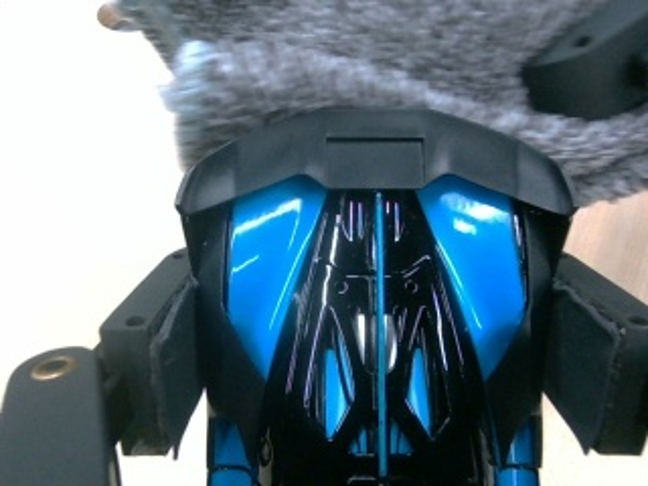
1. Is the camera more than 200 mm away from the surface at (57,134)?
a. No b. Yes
b
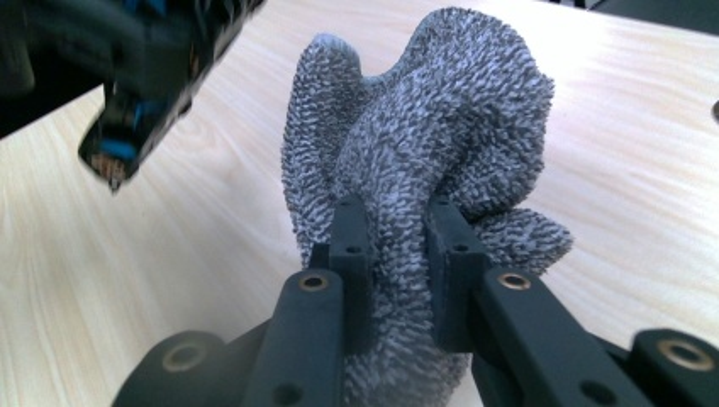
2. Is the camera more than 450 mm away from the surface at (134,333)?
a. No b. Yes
a
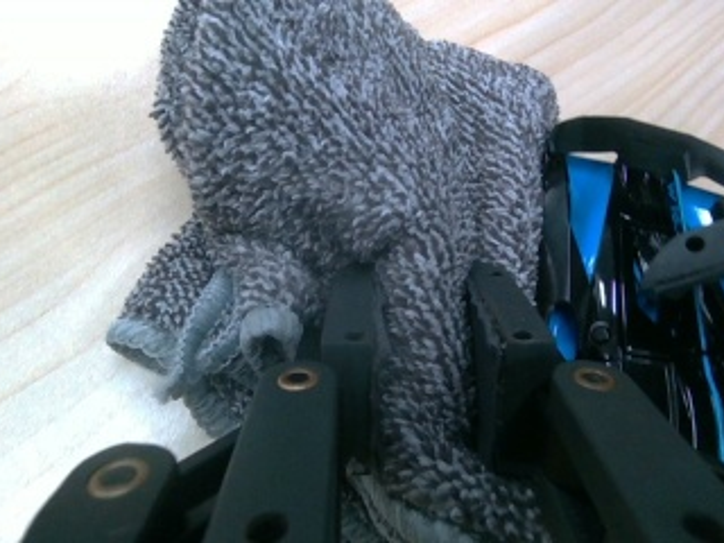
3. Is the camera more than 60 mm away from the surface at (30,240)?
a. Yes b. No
a
